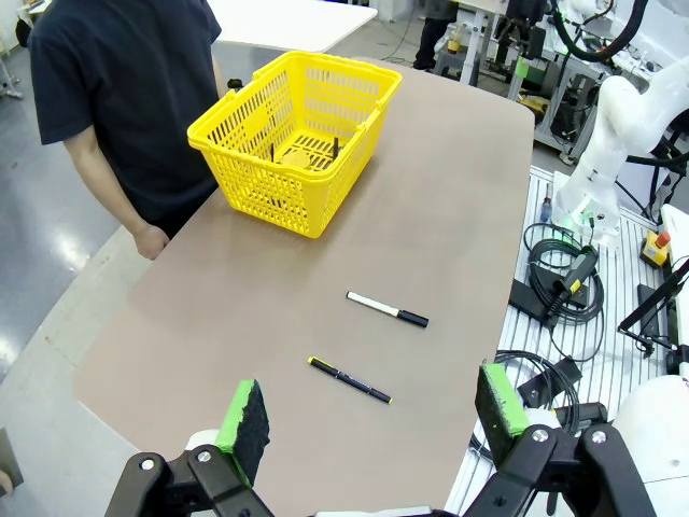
- Distance of the spot at (560, 111) from camera < 410 cm? Reply YES or NO.
- YES
- I need to know: is the spot at (561, 159) nearer the camera than the spot at (446, 269) is? Reply YES or NO.
- NO
- I want the one farther from the camera, the spot at (141, 271) or the spot at (431, 171).
- The spot at (141, 271).
- How far back from the lens is the spot at (392, 406)?
- The depth is 52.4 cm.
- I need to know if the spot at (503, 224) is closer than 100 cm to the camera. Reply YES or NO.
- YES
- how far is the spot at (503, 224) from the spot at (141, 271) in real life
- 160.5 cm or so.
